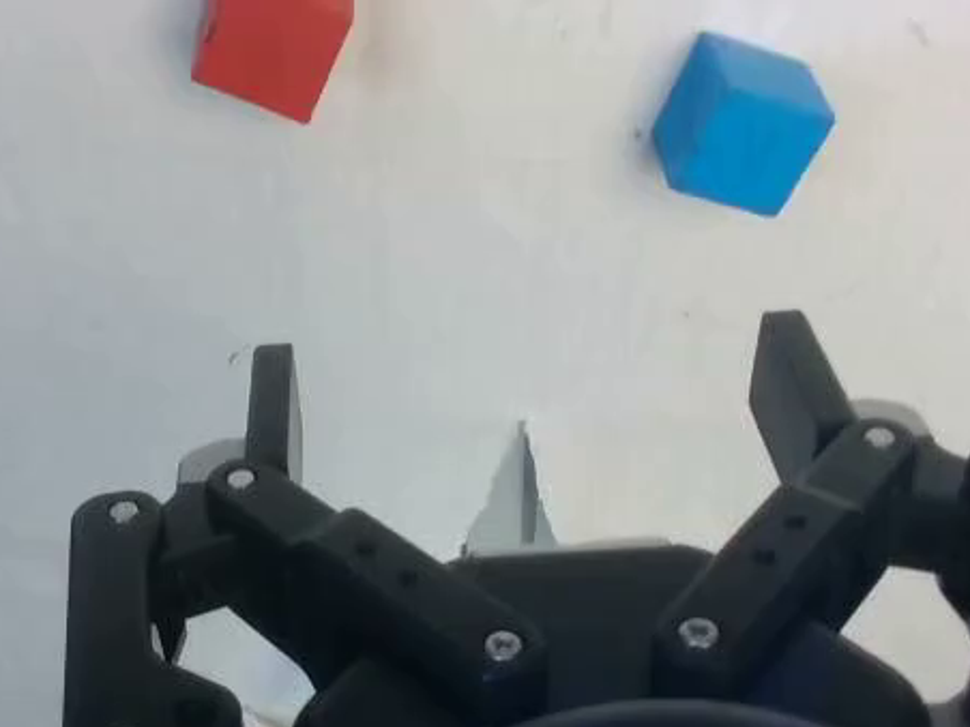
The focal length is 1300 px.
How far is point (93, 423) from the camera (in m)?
0.70
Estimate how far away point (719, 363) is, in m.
0.67
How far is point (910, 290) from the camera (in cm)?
64.0
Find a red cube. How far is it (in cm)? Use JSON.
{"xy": [275, 48], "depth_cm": 49.5}
